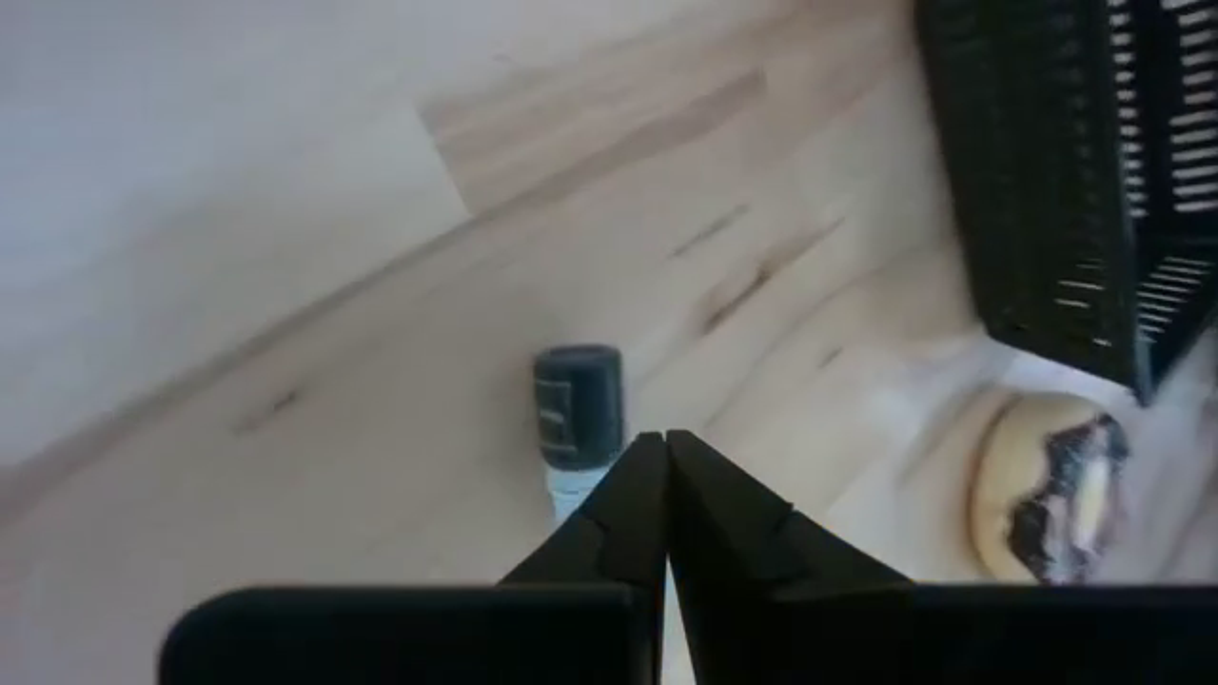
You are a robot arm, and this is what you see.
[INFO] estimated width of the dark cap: 0.018 metres.
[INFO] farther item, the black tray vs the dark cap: The black tray.
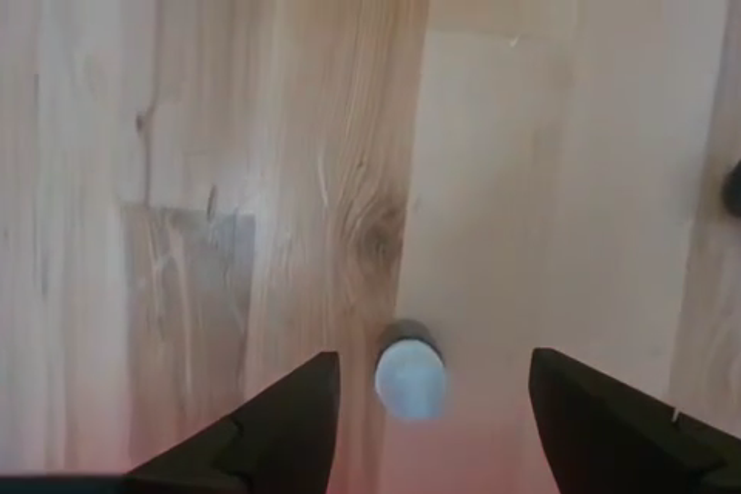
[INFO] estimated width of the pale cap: 0.018 metres.
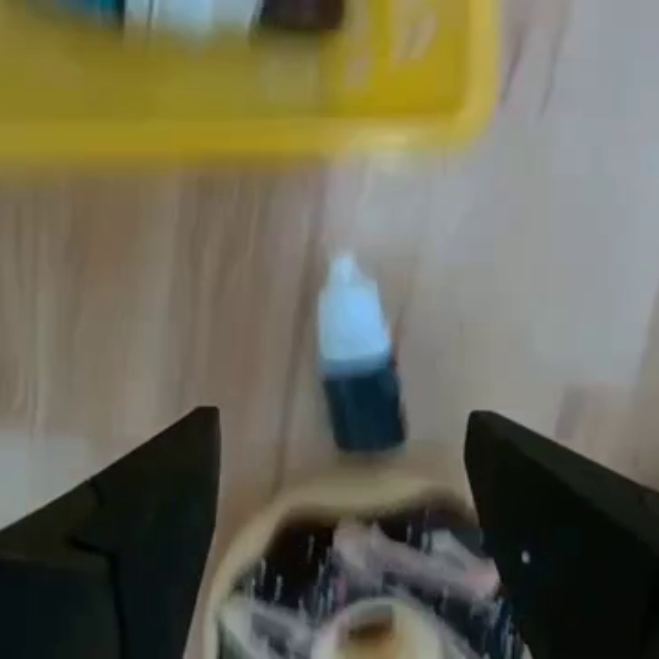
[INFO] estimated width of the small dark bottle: 0.020 metres.
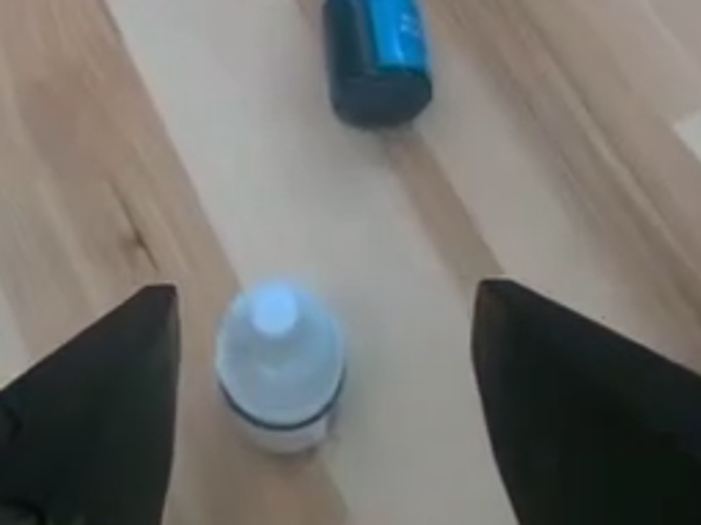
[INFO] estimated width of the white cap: 0.019 metres.
